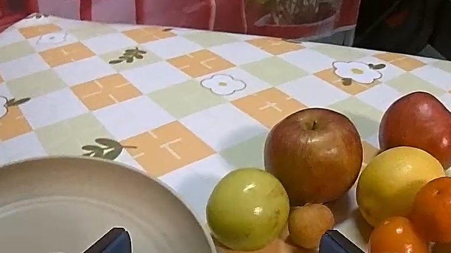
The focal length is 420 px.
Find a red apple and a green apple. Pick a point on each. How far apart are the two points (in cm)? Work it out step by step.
Red apple: pixel (314, 149), depth ≈ 24.7 cm
Green apple: pixel (248, 205), depth ≈ 22.6 cm
Difference across the image ≈ 5.0 cm
Depth difference = 24.7 − 22.6 = 2.1 cm
Distance = √(difference across the image² + depth difference²) = √(5.0² + 2.1²) = 5.4 cm
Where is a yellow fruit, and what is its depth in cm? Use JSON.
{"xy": [389, 183], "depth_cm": 23.7}
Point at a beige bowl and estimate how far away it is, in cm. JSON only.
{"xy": [17, 213], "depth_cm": 25.1}
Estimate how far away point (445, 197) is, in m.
0.20
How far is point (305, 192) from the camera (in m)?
0.26
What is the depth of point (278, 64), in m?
0.46
